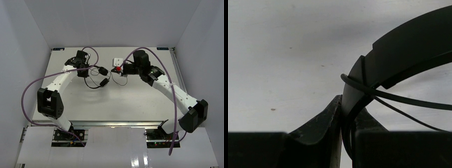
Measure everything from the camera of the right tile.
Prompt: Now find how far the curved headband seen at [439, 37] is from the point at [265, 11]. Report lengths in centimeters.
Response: 23.4 centimeters.

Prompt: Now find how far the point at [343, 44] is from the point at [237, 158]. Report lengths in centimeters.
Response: 22.9 centimeters.

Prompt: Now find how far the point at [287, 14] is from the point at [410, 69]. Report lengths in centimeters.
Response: 21.6 centimeters.

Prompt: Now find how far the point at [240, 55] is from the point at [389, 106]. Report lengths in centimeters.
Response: 21.9 centimeters.

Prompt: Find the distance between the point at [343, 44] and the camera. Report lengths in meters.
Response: 0.253 meters.

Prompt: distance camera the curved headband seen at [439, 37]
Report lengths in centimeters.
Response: 6.7 centimeters.

